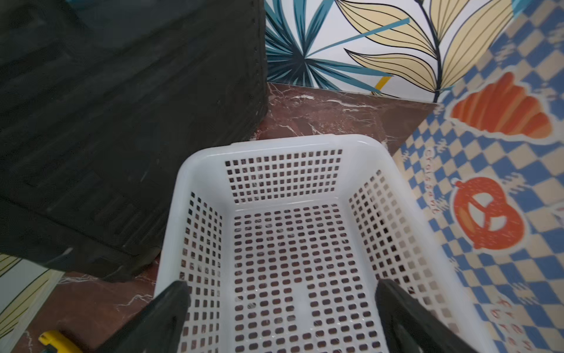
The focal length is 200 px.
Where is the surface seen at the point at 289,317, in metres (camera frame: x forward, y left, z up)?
(0.243, -0.009, -0.162)

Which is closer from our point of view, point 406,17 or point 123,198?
point 123,198

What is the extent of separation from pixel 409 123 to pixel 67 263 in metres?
0.576

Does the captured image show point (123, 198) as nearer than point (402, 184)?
Yes

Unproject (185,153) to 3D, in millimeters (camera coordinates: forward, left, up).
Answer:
(249, 121, 26)

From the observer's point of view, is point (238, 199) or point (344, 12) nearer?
point (238, 199)

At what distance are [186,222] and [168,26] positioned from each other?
0.176 meters

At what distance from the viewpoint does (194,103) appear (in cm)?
23.0

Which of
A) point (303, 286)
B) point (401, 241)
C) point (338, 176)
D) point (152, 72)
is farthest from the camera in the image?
point (338, 176)

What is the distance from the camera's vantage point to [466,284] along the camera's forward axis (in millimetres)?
175

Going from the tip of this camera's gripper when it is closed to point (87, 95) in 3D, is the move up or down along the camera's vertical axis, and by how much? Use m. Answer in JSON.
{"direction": "up", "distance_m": 0.104}

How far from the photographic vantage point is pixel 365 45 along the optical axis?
446mm

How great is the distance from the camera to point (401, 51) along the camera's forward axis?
17.50 inches

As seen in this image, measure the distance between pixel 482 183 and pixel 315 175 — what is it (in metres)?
0.176

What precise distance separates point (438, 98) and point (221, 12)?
553 mm

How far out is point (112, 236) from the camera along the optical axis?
195 mm

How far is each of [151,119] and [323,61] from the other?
0.431 metres

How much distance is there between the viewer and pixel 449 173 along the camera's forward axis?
0.183 m

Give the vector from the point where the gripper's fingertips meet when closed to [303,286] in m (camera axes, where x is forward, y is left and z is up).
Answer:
(0.164, -0.028, -0.085)

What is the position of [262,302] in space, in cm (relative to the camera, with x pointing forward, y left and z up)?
(25.4, 2.4, -15.3)

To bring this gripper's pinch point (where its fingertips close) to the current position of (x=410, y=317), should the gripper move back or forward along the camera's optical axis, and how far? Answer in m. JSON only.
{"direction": "back", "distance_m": 0.024}

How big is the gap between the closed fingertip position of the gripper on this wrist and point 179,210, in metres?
0.159

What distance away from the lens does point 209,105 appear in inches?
10.02

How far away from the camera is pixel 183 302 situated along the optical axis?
9.1 centimetres

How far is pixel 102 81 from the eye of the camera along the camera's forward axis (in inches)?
5.64

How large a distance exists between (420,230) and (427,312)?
167 millimetres

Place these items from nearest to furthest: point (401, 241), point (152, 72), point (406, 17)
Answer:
point (152, 72) → point (401, 241) → point (406, 17)
